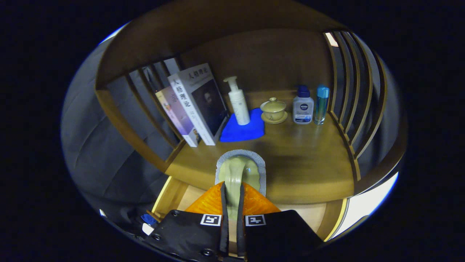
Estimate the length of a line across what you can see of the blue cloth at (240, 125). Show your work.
Physical span ≈ 12.9 cm
Opposite edges: (223, 129), (263, 122)
Span in pixels = √((263 - 223)² + (129 - 122)²) = 41 px
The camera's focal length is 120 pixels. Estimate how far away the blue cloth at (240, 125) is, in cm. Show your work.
Depth = focal length · physical span / span in pixels = 120 · 12.9 / 41 = 37.8 cm
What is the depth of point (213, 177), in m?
0.27
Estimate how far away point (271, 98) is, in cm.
34.7
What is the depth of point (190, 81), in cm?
25.0
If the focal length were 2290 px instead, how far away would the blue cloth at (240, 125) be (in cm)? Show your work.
Depth = focal length · physical span / span in pixels = 2290 · 12.9 / 41 = 720.5 cm
